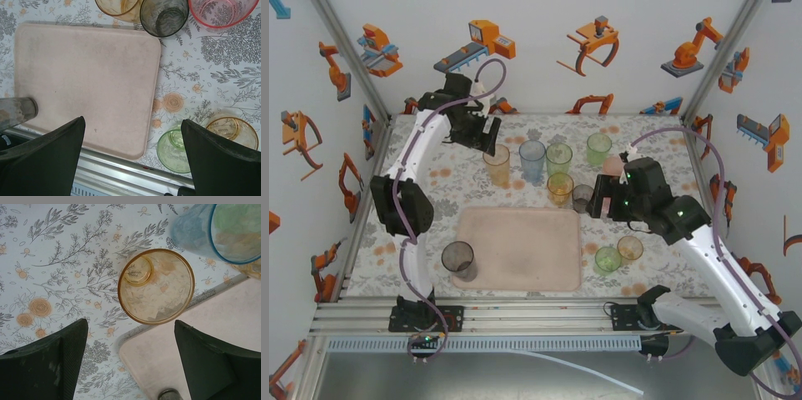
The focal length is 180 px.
Along the camera's viewing axis, pixel (235, 57) is 30 centimeters out.
Relative to the camera, pixel (135, 97) sits at a depth of 37 centimeters.
Pixel (175, 98) lies at roughly 35 centimeters from the camera.
Pixel (16, 174) has a depth from the camera of 6 centimeters.
Of pixel (183, 110) and pixel (1, 143), the more distant from the viewpoint is pixel (1, 143).
The depth of pixel (109, 135) is 41 centimeters.
